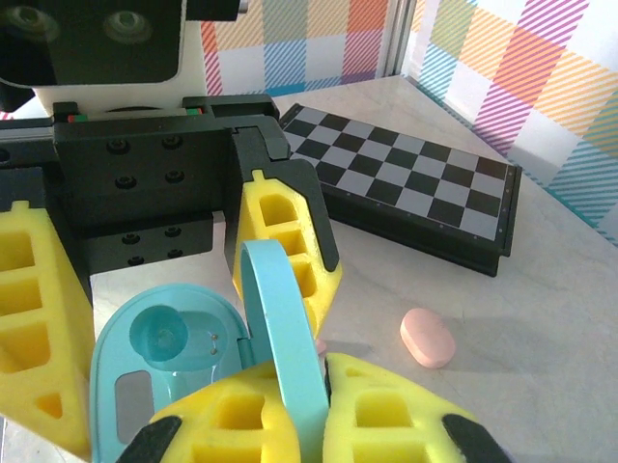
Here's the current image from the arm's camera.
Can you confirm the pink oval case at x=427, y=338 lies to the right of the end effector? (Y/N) Y
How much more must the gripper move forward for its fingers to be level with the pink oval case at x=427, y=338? 219 mm
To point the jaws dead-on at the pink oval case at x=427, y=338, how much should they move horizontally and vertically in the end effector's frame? 117 mm to the right and 183 mm down
